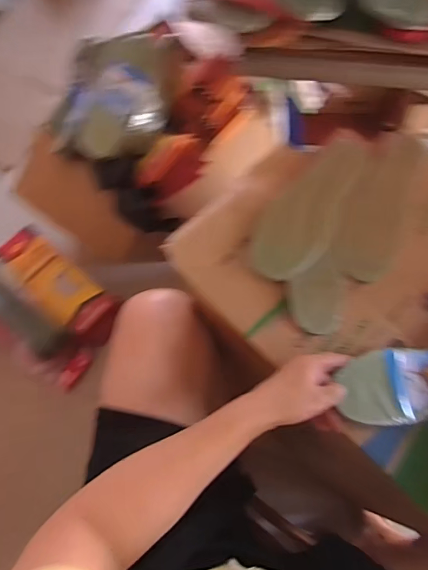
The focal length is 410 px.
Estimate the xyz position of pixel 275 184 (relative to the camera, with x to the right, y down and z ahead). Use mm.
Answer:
(87, -141, 577)

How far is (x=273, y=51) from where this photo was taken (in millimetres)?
368

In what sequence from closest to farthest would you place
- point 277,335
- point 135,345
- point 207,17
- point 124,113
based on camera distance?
1. point 207,17
2. point 277,335
3. point 135,345
4. point 124,113

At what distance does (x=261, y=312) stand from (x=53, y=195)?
1.959 ft

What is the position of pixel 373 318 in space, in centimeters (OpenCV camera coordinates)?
(21.0, 4.5, 53.2)

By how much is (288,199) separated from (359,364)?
24.1 centimetres

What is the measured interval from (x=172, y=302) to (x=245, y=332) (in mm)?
124

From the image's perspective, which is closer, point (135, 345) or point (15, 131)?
point (135, 345)

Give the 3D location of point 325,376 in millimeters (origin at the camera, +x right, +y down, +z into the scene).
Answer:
(126, 104, 460)

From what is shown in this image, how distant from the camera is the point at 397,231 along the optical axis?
0.572 m

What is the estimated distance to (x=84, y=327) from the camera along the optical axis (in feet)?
3.047

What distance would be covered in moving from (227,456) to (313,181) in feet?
1.244

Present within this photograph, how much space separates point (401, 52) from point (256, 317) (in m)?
0.316

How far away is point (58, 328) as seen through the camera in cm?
89.4

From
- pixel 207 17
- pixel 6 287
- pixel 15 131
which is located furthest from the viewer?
pixel 15 131

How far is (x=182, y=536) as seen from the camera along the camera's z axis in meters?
0.484

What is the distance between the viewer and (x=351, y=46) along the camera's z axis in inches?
13.35

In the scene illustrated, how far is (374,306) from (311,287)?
0.089 metres

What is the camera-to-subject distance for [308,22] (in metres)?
0.331

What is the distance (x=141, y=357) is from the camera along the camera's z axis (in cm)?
55.8

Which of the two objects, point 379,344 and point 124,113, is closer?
point 379,344

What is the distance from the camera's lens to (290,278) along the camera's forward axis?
0.537 metres

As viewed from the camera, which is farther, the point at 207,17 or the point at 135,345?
the point at 135,345
